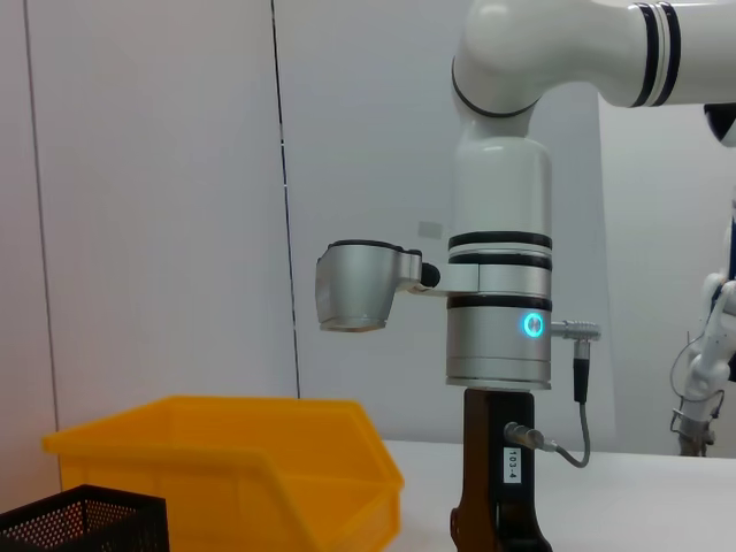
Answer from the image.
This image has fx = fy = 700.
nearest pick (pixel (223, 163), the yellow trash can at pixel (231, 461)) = yellow trash can at pixel (231, 461)
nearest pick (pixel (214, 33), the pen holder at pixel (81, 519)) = pen holder at pixel (81, 519)
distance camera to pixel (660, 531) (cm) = 54
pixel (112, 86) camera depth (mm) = 662
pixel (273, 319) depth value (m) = 0.90
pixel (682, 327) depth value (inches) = 86
